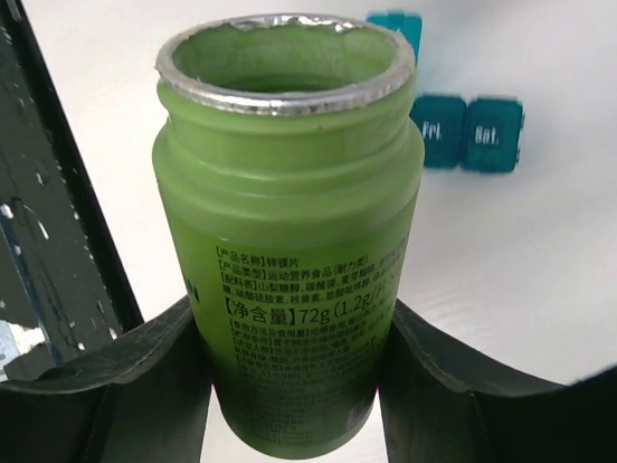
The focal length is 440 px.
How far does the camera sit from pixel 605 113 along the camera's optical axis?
24.5 cm

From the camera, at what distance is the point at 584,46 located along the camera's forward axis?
24.5 centimetres

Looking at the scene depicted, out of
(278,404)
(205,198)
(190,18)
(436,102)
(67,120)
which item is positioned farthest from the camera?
(67,120)

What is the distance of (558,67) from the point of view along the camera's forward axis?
9.76 inches

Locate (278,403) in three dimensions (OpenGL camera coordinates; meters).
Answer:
(-0.007, -0.039, -0.098)

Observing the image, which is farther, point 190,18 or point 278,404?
point 190,18

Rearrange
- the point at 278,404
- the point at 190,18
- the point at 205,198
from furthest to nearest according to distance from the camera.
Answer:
the point at 190,18, the point at 278,404, the point at 205,198

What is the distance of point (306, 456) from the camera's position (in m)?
0.117

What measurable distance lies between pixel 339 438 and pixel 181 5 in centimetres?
28.0

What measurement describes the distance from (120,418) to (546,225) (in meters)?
0.252

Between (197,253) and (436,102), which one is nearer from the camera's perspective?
(197,253)

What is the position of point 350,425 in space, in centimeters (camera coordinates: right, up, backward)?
(1.1, -5.2, -11.5)

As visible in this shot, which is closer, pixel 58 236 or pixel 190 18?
pixel 190 18

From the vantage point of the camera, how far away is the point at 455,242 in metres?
0.263

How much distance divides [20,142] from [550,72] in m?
0.352

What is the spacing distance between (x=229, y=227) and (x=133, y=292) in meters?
0.268

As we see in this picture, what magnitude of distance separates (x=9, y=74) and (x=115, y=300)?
0.589 feet

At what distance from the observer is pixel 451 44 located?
0.258 m

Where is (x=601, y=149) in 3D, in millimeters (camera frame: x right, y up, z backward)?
(164, 46, -246)

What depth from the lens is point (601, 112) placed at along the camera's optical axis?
0.245m

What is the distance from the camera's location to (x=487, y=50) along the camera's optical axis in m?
0.254

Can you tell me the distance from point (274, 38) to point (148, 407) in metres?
0.075

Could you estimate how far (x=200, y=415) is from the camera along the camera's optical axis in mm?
119
